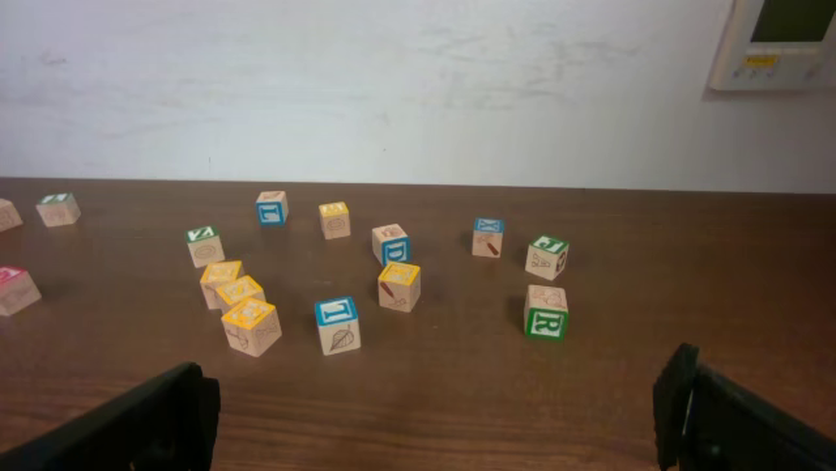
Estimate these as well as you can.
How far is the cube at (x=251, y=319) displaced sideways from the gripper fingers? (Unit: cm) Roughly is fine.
13 centimetres left
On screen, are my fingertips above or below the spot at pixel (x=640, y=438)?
above
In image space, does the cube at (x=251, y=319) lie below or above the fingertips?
above
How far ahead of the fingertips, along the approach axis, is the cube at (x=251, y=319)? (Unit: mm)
198 millimetres
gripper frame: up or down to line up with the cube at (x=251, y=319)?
down
